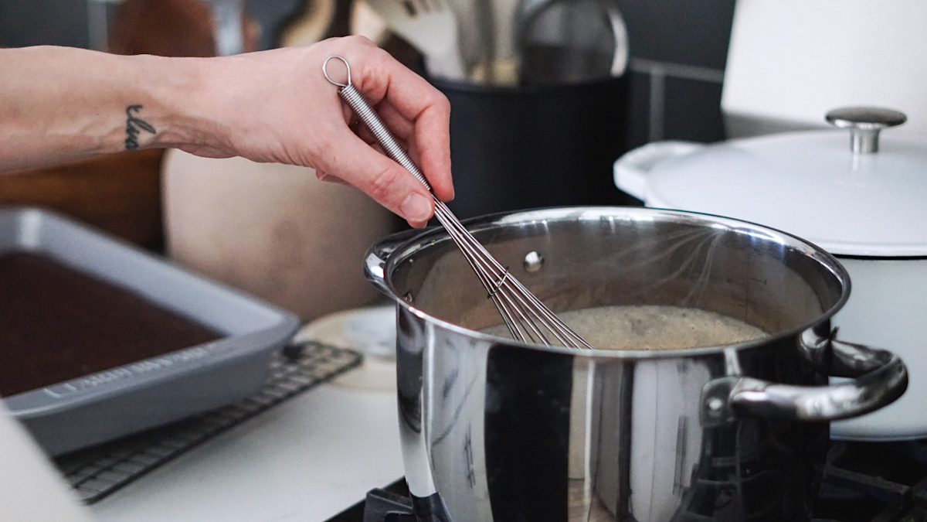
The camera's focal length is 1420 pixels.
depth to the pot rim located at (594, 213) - 0.71m
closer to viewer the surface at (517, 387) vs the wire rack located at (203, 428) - the surface at (517, 387)
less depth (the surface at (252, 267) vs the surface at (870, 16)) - the surface at (870, 16)
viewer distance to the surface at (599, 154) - 0.96m
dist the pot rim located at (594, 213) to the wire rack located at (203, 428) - 0.30m
